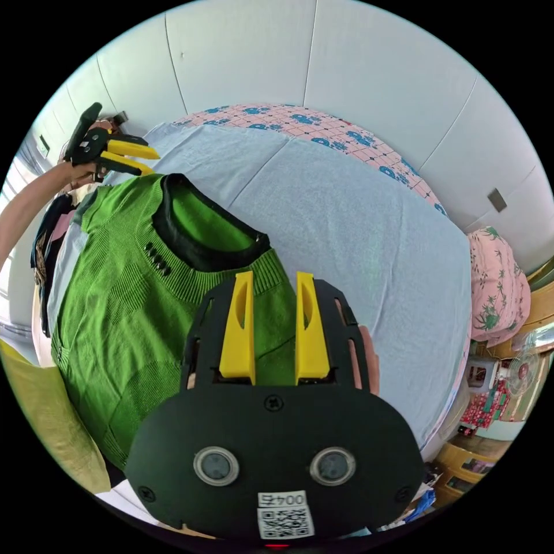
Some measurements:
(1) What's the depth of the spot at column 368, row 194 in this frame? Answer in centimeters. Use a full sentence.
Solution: The depth of the spot at column 368, row 194 is 25.0 centimeters.
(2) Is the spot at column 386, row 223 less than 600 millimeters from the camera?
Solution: yes
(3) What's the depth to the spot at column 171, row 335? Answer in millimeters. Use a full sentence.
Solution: Along the camera's viewing axis, the spot at column 171, row 335 is 170 millimeters out.
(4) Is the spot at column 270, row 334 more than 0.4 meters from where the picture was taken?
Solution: no
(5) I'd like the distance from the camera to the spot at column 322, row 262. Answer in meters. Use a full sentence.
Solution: The range from the camera to the spot at column 322, row 262 is 0.210 meters.
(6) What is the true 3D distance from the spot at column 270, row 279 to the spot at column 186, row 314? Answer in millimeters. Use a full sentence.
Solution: Taking depth into account, the spot at column 270, row 279 and the spot at column 186, row 314 are 115 millimeters apart.
